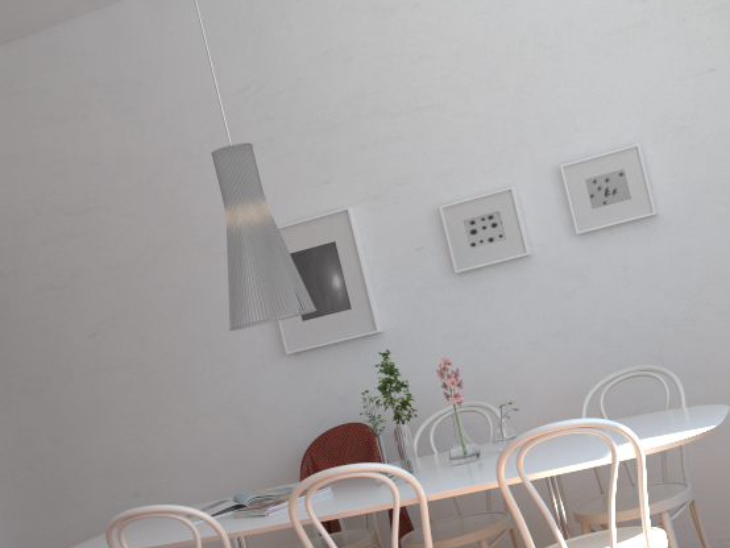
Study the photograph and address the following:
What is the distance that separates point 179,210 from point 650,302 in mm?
2062

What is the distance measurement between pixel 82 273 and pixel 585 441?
8.83ft

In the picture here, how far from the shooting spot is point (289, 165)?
4939 mm

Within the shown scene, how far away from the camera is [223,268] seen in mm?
5073

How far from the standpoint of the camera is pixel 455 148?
15.3ft

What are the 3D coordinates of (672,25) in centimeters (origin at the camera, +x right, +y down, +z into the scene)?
(115, -93, 433)

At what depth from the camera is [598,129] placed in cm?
444

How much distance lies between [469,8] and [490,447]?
175 centimetres

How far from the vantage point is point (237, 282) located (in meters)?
3.97

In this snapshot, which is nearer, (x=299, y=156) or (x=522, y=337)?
(x=522, y=337)

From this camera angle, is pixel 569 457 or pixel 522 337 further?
pixel 522 337

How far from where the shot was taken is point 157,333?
5.21m

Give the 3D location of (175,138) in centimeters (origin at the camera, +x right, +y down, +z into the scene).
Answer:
(-81, -58, 513)

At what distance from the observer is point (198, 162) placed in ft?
16.7

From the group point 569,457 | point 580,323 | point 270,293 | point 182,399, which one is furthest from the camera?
point 182,399

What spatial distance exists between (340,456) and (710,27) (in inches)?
85.5

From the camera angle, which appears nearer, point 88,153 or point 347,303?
point 347,303

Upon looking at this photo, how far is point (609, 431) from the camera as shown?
366cm

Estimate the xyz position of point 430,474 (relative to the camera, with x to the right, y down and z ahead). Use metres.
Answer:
(0.21, 0.64, 3.69)

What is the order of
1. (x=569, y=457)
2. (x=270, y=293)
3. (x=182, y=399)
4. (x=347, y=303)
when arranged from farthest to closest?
(x=182, y=399)
(x=347, y=303)
(x=270, y=293)
(x=569, y=457)

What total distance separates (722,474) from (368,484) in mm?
1423

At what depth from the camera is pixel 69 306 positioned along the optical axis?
5.38 m

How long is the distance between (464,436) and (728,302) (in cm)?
123
